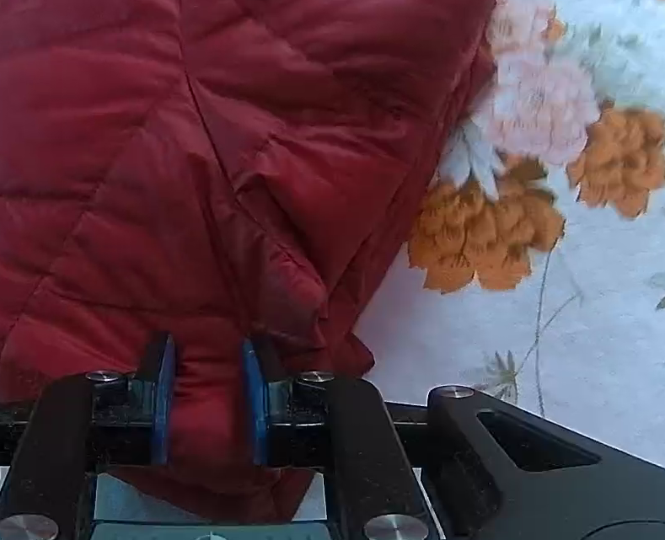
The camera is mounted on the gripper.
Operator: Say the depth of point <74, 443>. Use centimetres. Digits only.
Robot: 7.2
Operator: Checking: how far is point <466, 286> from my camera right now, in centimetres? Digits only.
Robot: 21.0
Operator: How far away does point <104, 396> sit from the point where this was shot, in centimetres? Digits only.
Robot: 9.0
